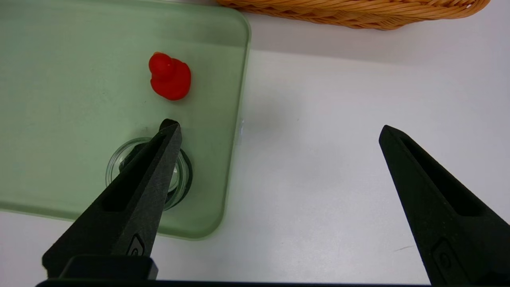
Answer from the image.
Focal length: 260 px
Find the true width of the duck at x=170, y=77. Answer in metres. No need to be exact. Close to 0.05 metres.
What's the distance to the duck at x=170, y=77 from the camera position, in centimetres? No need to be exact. It's roughly 28 centimetres from the lens.
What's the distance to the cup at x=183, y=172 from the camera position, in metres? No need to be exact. 0.25 metres.
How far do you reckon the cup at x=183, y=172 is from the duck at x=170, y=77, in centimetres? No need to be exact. About 10 centimetres.
